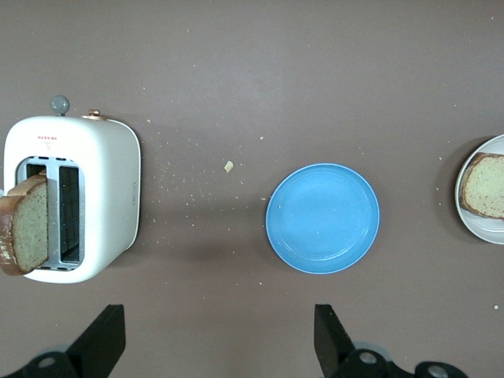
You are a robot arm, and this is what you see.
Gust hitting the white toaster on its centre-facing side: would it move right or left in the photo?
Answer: Left
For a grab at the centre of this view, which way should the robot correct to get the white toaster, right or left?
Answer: Left
